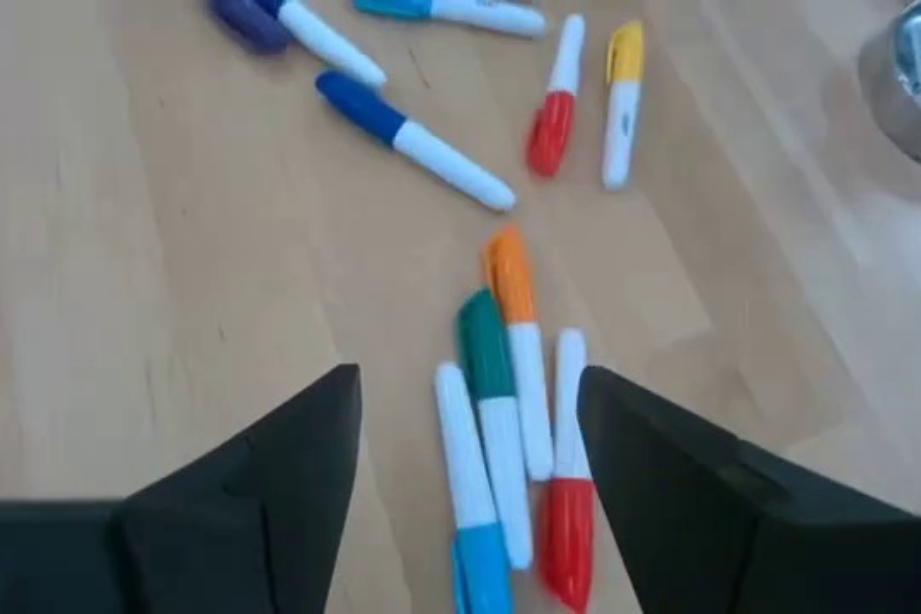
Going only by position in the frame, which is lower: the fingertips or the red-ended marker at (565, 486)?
the red-ended marker at (565, 486)

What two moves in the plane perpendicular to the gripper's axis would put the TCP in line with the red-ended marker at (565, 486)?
3.5 cm to the right, 5.7 cm down

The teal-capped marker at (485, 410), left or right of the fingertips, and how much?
1.0 cm to the right

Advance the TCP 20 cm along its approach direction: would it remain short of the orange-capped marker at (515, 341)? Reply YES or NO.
NO

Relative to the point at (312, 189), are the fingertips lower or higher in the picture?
lower

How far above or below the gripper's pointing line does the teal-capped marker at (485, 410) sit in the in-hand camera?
3.8 cm down

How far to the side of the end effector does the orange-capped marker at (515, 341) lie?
2.2 cm to the right

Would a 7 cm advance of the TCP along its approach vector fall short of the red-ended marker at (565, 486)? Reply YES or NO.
NO

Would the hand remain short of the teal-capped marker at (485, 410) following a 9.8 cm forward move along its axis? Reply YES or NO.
NO

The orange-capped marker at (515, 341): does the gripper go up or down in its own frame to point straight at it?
down

